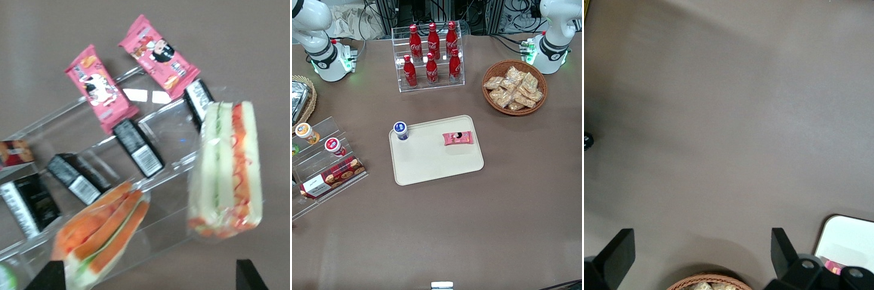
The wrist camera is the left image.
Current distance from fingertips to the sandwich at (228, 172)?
11.9cm
